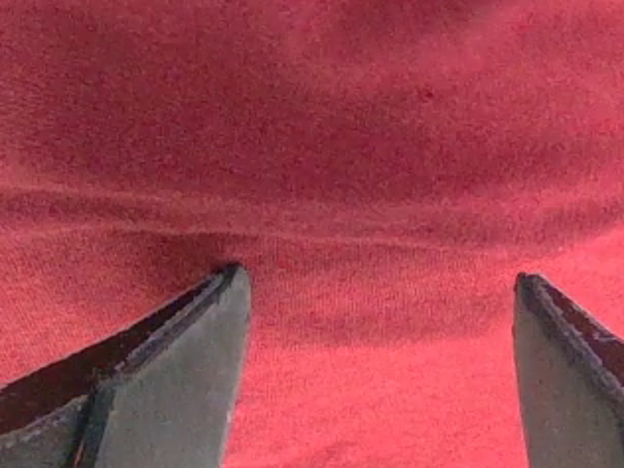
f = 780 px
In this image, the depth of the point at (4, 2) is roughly 4.1 in.
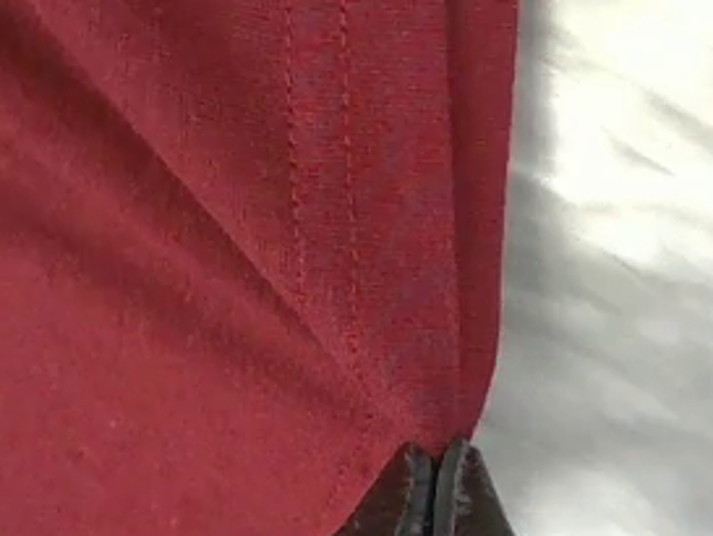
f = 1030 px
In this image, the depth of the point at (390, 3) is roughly 5.6 in.
